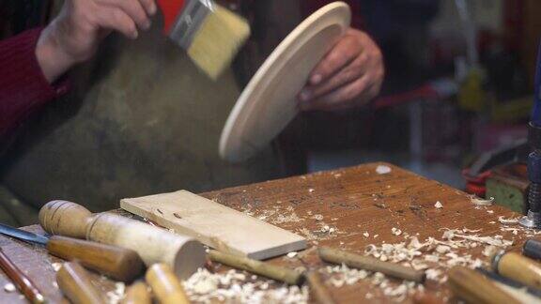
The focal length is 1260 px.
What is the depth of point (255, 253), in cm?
136.8
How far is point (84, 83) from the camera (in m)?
1.83
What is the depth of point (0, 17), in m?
1.84
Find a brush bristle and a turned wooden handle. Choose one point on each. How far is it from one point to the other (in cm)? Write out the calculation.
Brush bristle: at (218, 40), depth ≈ 170.9 cm
Turned wooden handle: at (370, 265), depth ≈ 133.2 cm
Difference in the image plane ≈ 32.4 cm
Depth difference = 170.9 - 133.2 = 37.7 cm
Straight-line distance = √(difference in the image plane² + depth difference²) = √(32.4² + 37.7²) = 49.7 cm
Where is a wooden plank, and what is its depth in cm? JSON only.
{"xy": [214, 224], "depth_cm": 145.3}
